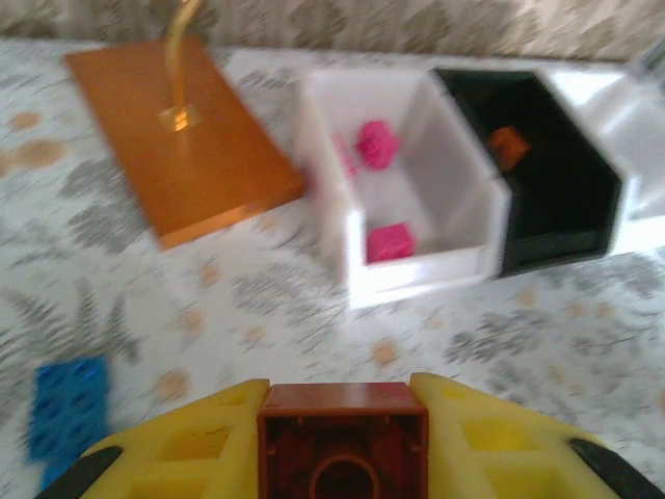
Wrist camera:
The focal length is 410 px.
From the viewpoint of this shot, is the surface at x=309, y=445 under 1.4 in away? No
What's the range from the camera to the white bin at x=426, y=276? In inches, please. 11.0 in
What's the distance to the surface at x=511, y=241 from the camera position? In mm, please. 295 mm
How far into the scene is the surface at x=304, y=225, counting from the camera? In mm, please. 327 mm
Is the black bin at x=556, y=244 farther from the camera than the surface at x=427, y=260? Yes
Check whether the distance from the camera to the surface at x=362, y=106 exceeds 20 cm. Yes
